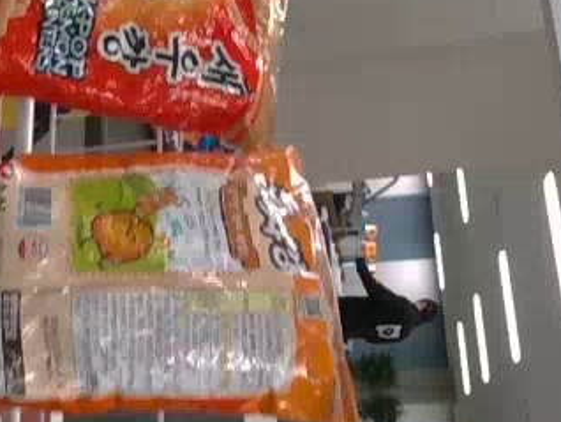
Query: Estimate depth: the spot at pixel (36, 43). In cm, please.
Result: The camera is 38.4 cm from the spot at pixel (36, 43).
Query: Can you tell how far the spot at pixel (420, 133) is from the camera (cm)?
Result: I'd estimate 198.9 cm.
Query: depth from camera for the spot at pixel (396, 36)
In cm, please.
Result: Roughly 170.6 cm from the viewpoint.
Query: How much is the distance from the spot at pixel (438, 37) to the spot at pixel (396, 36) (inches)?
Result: 3.8 in
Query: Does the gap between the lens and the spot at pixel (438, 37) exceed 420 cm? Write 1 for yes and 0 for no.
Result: 0
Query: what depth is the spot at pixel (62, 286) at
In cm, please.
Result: I'd say 33.9 cm.
